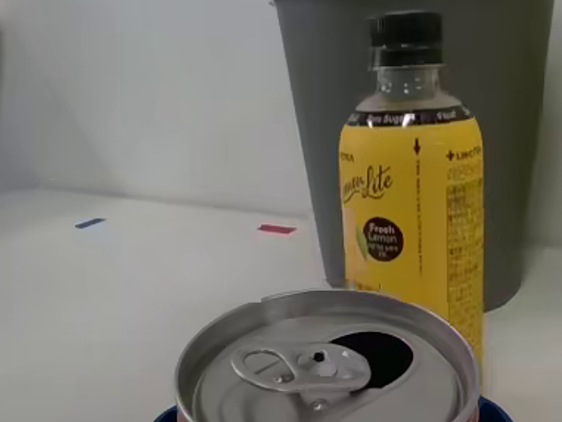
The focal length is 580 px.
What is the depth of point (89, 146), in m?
0.822
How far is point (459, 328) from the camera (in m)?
0.255
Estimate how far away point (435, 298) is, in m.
0.248
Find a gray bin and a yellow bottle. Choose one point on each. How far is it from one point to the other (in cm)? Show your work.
Gray bin: at (494, 42), depth ≈ 34.2 cm
Yellow bottle: at (409, 170), depth ≈ 23.2 cm
Gap across the image ≈ 10.6 cm
Depth gap = 34.2 - 23.2 = 11.0 cm
Total distance = √(gap across the image² + depth gap²) = √(10.6² + 11.0²) = 15.3 cm
